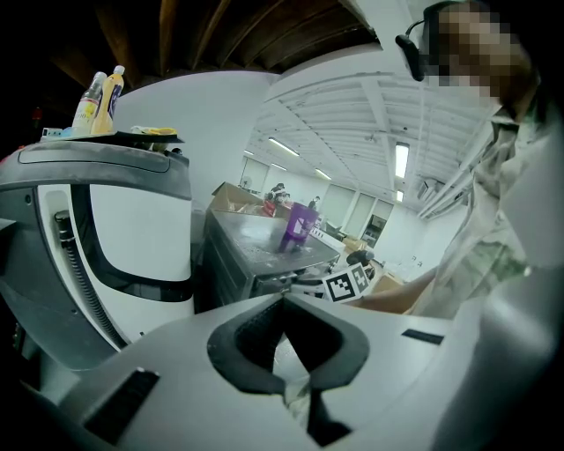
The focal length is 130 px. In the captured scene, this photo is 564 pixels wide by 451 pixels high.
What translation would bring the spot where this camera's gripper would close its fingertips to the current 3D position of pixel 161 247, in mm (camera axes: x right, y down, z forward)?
(-313, -3, 158)

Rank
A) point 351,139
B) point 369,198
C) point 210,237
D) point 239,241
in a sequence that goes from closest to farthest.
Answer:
point 239,241
point 210,237
point 351,139
point 369,198

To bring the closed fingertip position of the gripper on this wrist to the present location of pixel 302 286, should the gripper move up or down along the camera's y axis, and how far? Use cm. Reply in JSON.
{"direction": "down", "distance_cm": 10.7}

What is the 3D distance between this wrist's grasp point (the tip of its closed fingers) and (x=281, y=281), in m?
0.31

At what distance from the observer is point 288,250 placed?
21.63 inches

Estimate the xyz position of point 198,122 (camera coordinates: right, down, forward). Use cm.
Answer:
(-85.1, -107.5, 101.9)

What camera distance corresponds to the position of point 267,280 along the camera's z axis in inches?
14.26

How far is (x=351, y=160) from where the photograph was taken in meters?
3.32

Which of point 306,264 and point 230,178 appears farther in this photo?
point 230,178

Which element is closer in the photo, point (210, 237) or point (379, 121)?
point (210, 237)

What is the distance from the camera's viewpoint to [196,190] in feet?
4.28

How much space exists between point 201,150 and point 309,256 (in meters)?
1.49

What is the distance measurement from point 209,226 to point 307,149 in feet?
14.24

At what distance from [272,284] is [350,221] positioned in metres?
5.73

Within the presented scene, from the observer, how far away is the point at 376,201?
4.67 meters

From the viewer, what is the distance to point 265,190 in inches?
233.27

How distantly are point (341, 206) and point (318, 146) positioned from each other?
9.366ft

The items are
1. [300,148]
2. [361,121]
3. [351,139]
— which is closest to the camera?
[361,121]

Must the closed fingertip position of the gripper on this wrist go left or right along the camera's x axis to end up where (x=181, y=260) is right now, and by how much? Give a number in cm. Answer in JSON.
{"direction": "left", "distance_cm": 32.3}

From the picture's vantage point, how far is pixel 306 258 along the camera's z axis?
21.03 inches

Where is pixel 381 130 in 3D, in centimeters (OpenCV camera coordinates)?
(149.8, -146.2, 145.9)

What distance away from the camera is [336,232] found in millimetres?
5184

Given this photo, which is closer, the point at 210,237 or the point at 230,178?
the point at 210,237

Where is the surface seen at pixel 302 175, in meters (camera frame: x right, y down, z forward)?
(0.951, -2.355, 5.765)

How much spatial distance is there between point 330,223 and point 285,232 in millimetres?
5221

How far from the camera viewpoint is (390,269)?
332.2 centimetres

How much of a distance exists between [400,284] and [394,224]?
2946 millimetres
